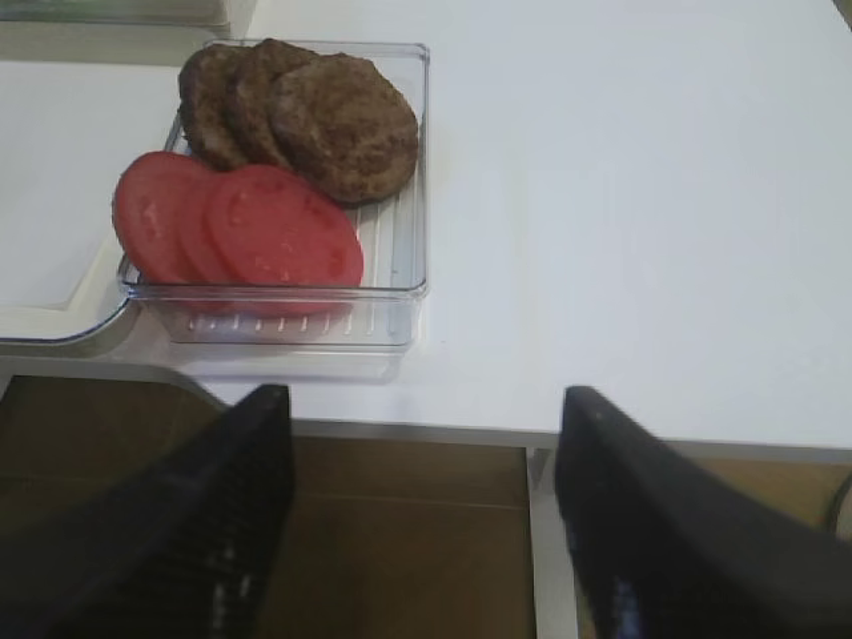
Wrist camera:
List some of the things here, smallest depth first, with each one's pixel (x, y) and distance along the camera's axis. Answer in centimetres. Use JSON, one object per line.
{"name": "red tomato slice", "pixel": [149, 196], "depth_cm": 29.5}
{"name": "red tomato slice", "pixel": [195, 238], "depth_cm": 29.6}
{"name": "red tomato slice", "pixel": [268, 225], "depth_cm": 31.6}
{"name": "clear plastic tray", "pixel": [381, 314], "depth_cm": 33.1}
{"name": "brown meat patty", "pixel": [246, 100], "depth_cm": 34.3}
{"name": "brown meat patty", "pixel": [204, 79], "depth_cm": 34.6}
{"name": "brown meat patty", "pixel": [342, 125], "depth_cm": 36.3}

